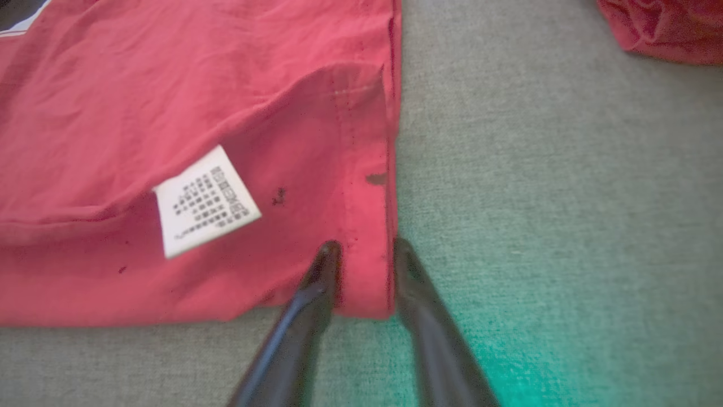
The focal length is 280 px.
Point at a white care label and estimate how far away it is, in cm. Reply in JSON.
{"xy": [207, 205], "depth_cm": 7.8}
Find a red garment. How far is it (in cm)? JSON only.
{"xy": [144, 81], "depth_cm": 14.4}
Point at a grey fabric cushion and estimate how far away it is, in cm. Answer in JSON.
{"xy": [561, 143], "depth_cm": 10.2}
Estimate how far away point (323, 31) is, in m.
0.135
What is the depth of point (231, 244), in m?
0.096
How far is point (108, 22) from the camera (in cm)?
17.9
